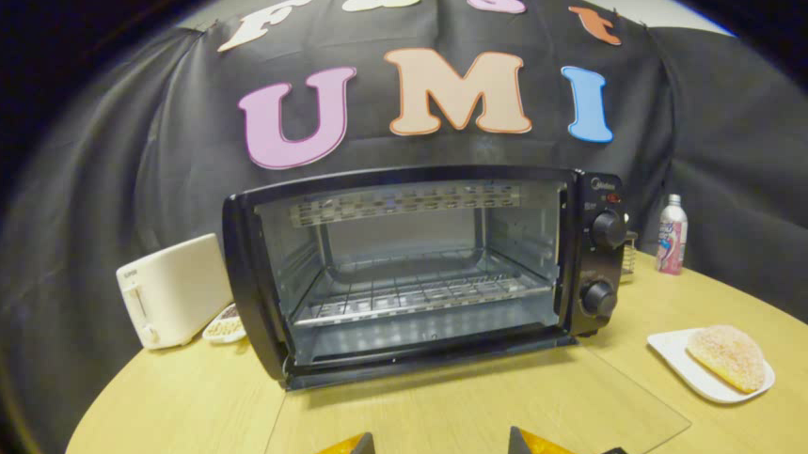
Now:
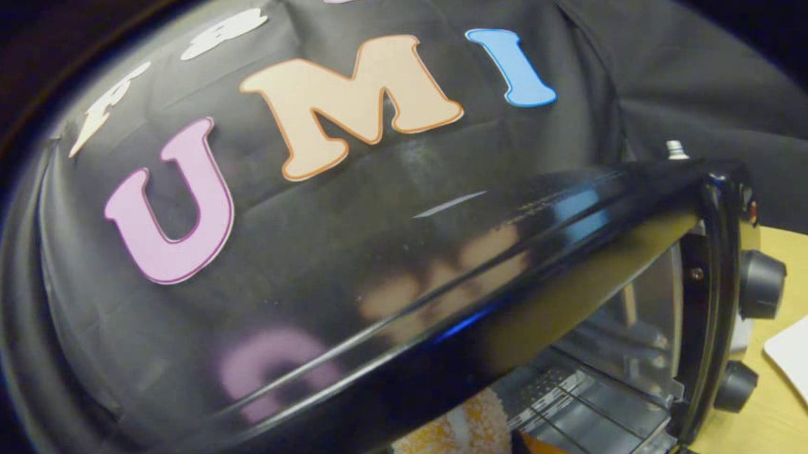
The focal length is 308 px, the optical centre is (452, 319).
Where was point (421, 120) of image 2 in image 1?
[498, 125]
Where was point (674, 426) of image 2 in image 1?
[554, 304]
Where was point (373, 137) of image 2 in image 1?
[460, 125]
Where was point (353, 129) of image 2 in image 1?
[448, 114]
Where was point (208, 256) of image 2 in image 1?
[308, 159]
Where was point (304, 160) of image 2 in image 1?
[407, 122]
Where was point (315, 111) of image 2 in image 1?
[429, 92]
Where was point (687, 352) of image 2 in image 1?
[560, 249]
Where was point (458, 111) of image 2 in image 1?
[527, 126]
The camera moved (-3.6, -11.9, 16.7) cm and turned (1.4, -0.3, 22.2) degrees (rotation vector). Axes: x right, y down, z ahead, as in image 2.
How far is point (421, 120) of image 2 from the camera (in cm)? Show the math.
Same point in image 1: (498, 125)
Lens distortion: too large to triangulate
Depth by eye ≈ 44.0 cm
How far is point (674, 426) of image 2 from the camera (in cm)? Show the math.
Same point in image 1: (554, 304)
Lens distortion: too large to triangulate
Depth by eye ≈ 13.3 cm
